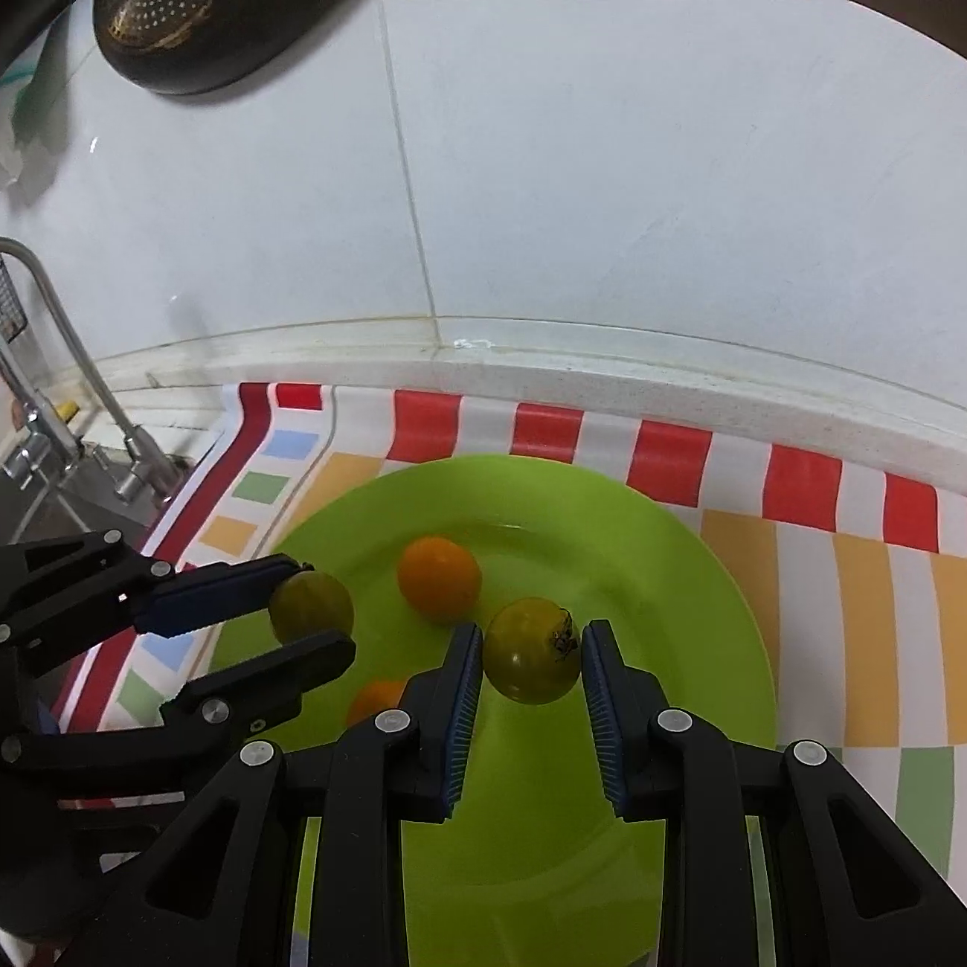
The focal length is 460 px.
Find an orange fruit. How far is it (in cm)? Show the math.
Location: (438, 579)
Opposite edges: (398, 560), (478, 600)
Apparent size = √((478 - 398)² + (600 - 560)²) = 89 px
Real size ≈ 3.4 cm
Distance from the camera = focal length · real size / apparent size = 460 · 3.4 / 89 = 17.6 cm
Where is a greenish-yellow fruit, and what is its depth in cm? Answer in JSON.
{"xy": [534, 652], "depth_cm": 11.1}
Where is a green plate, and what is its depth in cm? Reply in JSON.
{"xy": [674, 564], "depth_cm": 17.2}
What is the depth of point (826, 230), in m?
0.136
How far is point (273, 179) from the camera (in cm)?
16.7
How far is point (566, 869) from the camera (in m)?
0.114
